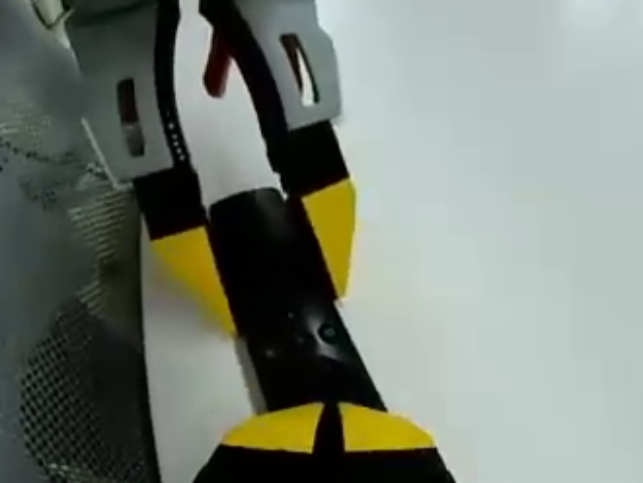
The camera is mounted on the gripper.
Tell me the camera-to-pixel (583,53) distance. ~310 millimeters
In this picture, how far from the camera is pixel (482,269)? ~175 millimeters
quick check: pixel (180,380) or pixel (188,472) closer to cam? pixel (188,472)
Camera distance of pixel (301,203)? ~155 millimeters
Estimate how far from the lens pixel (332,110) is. ~149 millimeters
